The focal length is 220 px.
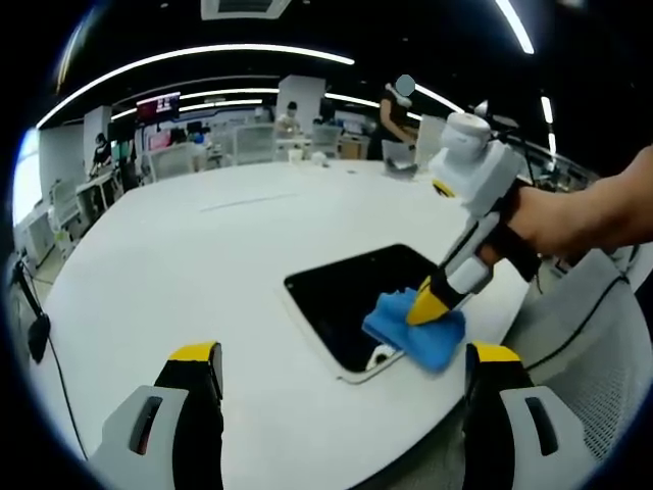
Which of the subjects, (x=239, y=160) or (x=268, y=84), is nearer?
(x=239, y=160)

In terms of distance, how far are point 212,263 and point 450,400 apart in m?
0.36

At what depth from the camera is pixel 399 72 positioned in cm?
315.5

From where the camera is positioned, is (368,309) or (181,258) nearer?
(368,309)

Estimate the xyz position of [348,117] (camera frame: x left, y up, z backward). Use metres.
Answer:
(-0.292, 2.921, -4.193)

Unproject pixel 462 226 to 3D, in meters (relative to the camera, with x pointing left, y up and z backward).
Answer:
(-0.363, 0.065, -0.539)

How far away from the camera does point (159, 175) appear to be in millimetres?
1562

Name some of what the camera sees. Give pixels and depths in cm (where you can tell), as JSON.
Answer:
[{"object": "table", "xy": [185, 265], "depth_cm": 28.3}, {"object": "mirror", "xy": [353, 301]}]

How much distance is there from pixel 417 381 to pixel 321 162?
3.668 feet

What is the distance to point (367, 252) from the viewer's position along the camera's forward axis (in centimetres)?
35.2

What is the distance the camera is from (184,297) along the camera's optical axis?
0.23 metres

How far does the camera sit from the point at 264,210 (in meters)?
0.49

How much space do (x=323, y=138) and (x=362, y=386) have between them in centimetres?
345.1

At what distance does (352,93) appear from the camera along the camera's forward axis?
12.571 ft

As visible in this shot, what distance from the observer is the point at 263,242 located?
1.198 ft

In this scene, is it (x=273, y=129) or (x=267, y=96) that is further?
(x=267, y=96)

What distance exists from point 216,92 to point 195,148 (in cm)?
298.0

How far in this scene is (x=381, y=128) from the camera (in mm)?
1543
